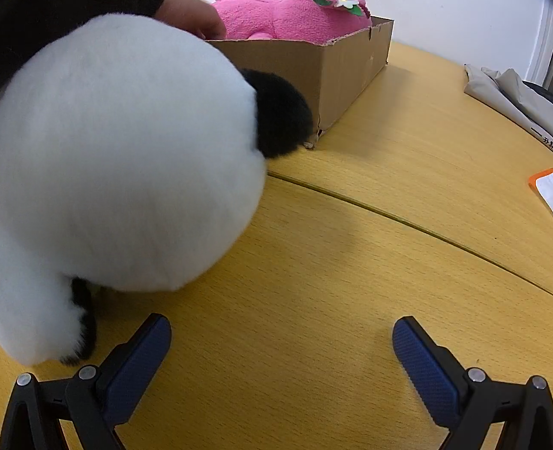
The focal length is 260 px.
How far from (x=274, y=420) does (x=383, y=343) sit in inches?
2.46

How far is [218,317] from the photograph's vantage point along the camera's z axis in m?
0.120

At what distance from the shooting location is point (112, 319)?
11.7cm

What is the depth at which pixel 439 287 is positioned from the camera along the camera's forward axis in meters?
0.127

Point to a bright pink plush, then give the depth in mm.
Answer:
[292,15], 267 mm

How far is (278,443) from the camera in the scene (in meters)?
0.083

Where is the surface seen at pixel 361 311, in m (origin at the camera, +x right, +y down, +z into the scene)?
(0.042, 0.043, 0.121)

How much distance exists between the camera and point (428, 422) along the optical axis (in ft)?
0.268

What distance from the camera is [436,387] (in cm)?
6.3

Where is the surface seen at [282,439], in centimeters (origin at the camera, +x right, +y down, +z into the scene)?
(0.2, 9.0, 8.4)

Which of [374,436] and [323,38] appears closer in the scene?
[374,436]

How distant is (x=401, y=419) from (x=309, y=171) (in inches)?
6.47

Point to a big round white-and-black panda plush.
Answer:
(119, 156)

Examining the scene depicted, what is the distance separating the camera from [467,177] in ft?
0.615

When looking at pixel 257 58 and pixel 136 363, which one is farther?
pixel 257 58

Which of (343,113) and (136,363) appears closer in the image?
(136,363)

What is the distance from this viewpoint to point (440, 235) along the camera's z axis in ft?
0.489

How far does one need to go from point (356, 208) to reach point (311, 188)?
3.3cm

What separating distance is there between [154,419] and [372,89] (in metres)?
0.383
